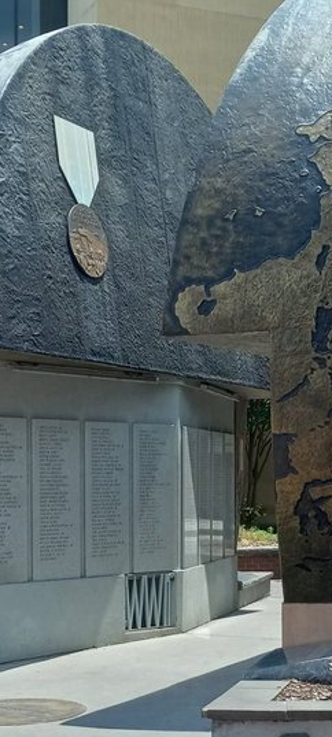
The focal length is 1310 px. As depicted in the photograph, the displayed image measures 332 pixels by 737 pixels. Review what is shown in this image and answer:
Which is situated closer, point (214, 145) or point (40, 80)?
point (214, 145)

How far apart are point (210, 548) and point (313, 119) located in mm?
7625

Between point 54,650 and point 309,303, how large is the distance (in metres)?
5.51

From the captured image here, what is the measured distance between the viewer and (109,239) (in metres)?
13.2

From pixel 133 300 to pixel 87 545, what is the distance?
2558 millimetres

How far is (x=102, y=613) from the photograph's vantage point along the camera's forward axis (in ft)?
44.6

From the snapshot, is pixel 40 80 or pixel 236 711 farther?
pixel 40 80

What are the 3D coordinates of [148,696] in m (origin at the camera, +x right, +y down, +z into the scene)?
(-0.15, 2.76, 10.82)

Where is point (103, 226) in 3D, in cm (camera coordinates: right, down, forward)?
(-61, -139, 1317)

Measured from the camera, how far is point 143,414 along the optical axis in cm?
1434

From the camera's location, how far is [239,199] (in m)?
9.47

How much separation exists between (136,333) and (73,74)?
8.43 feet

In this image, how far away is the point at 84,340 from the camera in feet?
41.1

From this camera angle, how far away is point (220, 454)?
54.2 ft

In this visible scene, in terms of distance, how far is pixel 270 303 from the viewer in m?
9.25

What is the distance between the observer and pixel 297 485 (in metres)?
9.18

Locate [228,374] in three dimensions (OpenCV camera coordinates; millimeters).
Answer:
(744, 78, 15658)

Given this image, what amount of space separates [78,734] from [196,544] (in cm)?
613

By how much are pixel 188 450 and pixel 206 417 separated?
3.47 ft

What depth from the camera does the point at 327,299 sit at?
911cm

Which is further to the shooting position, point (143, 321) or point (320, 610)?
point (143, 321)

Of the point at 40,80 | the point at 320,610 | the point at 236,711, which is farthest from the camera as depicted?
the point at 40,80

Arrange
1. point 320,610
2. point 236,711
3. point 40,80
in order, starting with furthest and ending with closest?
point 40,80, point 320,610, point 236,711
